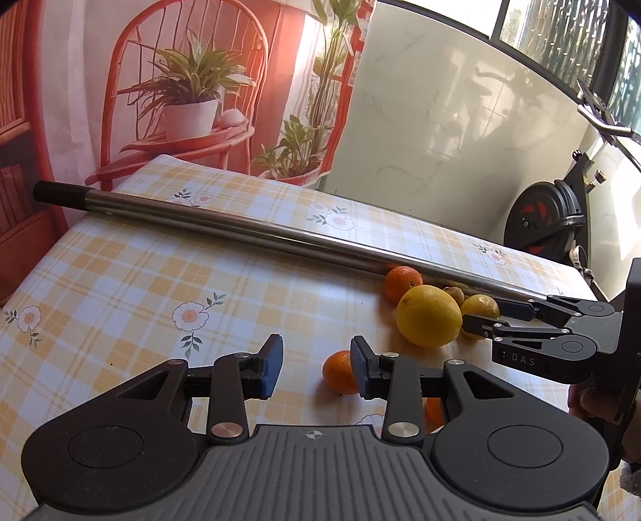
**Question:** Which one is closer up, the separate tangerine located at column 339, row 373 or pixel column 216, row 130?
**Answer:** the separate tangerine located at column 339, row 373

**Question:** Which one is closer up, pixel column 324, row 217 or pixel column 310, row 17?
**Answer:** pixel column 324, row 217

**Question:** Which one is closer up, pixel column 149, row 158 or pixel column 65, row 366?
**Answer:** pixel column 65, row 366

